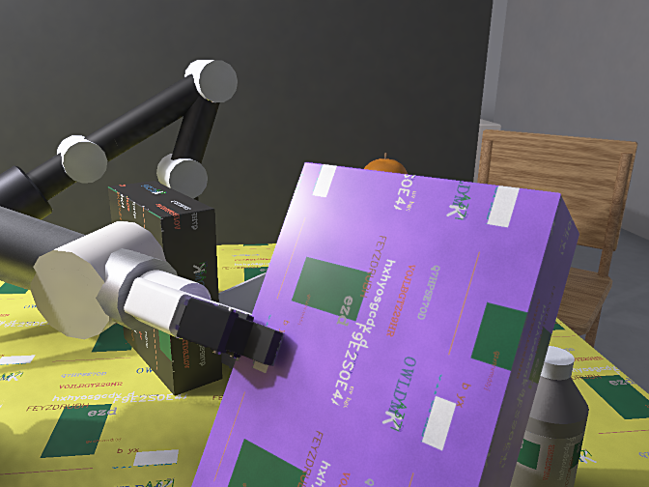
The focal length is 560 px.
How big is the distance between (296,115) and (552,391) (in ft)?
2.357

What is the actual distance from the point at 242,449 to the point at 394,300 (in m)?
0.125

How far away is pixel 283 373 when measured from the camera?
32.3 cm

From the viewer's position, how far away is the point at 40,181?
686mm

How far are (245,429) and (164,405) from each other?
29.9 centimetres

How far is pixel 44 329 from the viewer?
0.739m

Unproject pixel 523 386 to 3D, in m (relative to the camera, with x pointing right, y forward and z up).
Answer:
(0.100, 0.286, -0.072)

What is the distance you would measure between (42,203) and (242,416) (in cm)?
48.8

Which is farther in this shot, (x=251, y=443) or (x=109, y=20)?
(x=109, y=20)

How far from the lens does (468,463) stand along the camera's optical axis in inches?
10.15

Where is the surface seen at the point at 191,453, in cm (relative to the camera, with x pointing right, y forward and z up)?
(-12.5, 52.0, -19.8)

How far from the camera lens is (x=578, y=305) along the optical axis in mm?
1468

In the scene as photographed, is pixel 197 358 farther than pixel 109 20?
No

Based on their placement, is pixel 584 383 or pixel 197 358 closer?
pixel 197 358

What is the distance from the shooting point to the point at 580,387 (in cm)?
64.5

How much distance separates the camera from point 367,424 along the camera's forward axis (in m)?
0.288

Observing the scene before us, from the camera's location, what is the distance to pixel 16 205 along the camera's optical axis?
2.166ft

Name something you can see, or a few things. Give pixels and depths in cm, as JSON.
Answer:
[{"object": "bottle", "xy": [552, 427], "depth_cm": 43.2}]
